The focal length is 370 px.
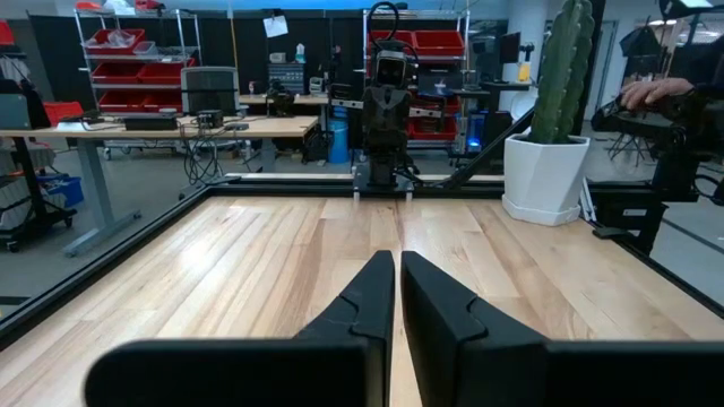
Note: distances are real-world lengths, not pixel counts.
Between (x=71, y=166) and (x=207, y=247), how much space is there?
144.14 inches

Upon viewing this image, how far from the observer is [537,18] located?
4.108 meters

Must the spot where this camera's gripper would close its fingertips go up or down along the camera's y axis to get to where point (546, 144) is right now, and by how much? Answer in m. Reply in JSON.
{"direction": "up", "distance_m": 0.118}

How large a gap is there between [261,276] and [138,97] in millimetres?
5265

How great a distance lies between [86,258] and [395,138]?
2472 millimetres

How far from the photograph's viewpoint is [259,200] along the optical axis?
2.448 ft

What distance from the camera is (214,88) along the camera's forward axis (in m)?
3.118

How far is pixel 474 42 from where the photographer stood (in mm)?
4331

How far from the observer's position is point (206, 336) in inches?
14.27

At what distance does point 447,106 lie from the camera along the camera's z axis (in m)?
4.356

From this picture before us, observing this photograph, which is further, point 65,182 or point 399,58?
point 65,182

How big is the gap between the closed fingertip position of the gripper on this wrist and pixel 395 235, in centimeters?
48.3

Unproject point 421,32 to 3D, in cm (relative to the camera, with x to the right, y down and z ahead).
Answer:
(67.3, -208.7, 435.8)

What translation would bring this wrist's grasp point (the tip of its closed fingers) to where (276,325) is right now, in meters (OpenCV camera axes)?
(-0.102, 0.104, 0.270)

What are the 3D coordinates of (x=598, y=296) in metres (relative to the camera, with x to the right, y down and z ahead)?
(0.275, 0.106, 0.427)

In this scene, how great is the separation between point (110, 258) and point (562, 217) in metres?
0.700

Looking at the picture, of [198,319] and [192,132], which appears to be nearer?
[198,319]

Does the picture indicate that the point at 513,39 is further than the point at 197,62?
No

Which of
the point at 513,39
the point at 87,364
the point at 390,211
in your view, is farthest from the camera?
the point at 513,39

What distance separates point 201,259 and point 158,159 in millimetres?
4757

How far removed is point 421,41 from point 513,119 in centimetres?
144.6

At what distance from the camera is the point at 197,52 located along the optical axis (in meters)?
4.686

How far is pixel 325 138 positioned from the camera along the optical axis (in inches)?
92.82

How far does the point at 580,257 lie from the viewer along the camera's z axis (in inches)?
20.50

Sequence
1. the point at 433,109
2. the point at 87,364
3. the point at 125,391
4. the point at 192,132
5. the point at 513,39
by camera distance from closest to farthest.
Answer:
the point at 125,391
the point at 87,364
the point at 192,132
the point at 513,39
the point at 433,109

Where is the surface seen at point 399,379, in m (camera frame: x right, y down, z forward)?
(0.030, 0.148, 0.313)

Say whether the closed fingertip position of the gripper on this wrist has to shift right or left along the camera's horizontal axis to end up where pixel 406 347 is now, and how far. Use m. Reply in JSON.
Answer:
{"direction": "right", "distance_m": 0.030}
